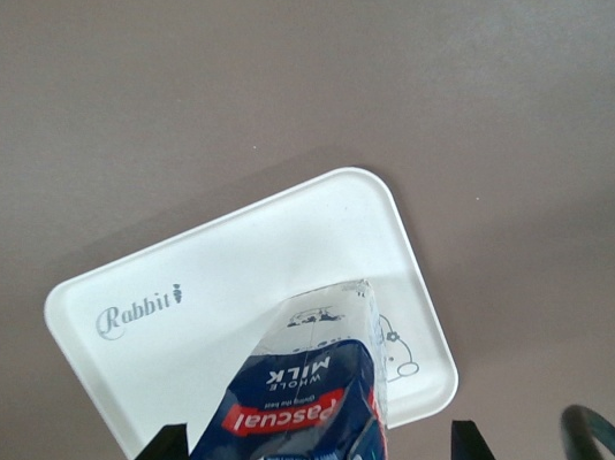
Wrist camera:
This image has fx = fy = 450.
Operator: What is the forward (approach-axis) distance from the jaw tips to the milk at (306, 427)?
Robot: Approx. 19 millimetres.
